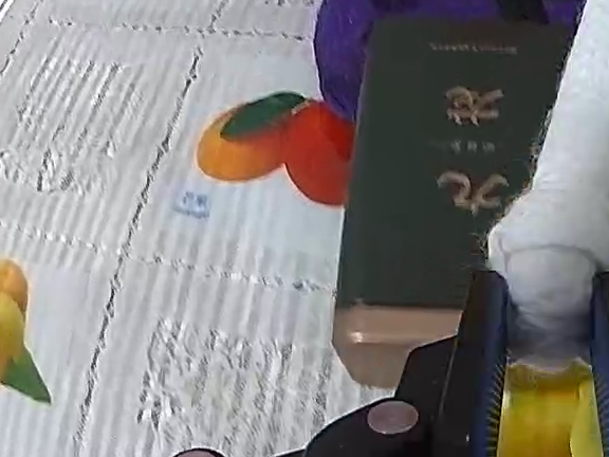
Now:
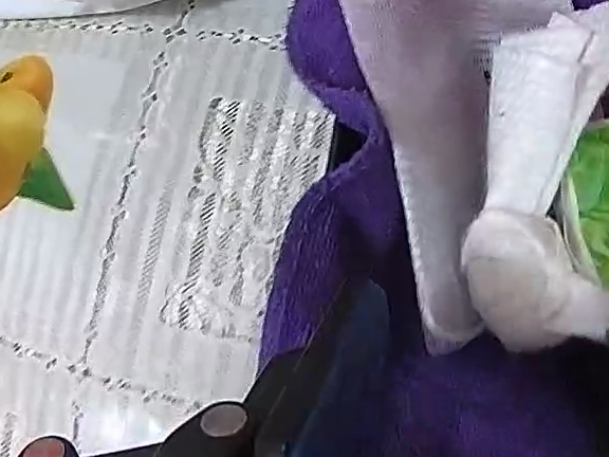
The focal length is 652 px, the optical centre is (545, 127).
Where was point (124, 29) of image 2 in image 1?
out of view
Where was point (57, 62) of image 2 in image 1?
out of view
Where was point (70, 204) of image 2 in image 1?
out of view
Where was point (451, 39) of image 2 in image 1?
out of view
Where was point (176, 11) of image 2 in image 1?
out of view
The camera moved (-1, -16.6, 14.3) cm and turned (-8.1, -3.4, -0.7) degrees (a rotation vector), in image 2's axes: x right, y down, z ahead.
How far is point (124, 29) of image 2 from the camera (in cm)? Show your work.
Match in image 1: out of view, so can't triangulate
Depth ≈ 20.2 cm
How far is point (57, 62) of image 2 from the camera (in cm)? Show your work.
Match in image 1: out of view, so can't triangulate
Depth ≈ 19.2 cm
